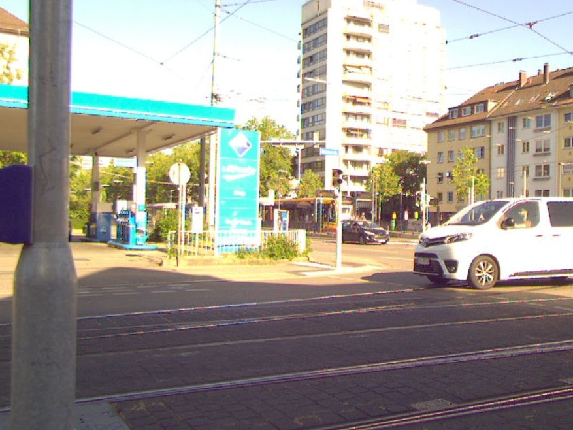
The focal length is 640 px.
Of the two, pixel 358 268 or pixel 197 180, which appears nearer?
pixel 358 268

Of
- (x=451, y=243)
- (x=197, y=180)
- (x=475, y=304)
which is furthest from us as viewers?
(x=197, y=180)

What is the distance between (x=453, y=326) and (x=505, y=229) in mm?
5796

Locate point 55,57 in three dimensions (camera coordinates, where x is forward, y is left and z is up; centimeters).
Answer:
(168, 59, 39)

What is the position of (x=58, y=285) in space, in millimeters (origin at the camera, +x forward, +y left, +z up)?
(13357, 4608, -1373)

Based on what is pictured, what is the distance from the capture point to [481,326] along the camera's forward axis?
7.74m

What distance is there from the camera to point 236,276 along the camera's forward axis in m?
15.4

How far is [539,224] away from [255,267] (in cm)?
743

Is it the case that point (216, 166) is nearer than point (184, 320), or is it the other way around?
point (184, 320)

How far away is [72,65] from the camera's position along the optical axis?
5.62 feet

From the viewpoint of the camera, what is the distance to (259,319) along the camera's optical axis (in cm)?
813

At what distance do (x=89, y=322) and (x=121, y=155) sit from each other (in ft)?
119

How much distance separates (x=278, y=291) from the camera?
1139 cm

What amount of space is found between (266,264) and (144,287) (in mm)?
5832

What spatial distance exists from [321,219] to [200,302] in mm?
46686

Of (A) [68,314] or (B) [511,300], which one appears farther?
(B) [511,300]

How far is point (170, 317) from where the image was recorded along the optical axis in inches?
336

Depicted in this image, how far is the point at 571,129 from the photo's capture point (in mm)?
69004

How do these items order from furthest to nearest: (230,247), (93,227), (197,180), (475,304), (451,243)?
1. (197,180)
2. (93,227)
3. (230,247)
4. (451,243)
5. (475,304)

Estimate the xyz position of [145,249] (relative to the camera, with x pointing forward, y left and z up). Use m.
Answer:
(23.29, 5.01, -1.19)

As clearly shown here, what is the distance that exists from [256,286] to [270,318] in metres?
4.34

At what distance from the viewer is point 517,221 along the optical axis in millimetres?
13017

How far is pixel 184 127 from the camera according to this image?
26.7 metres
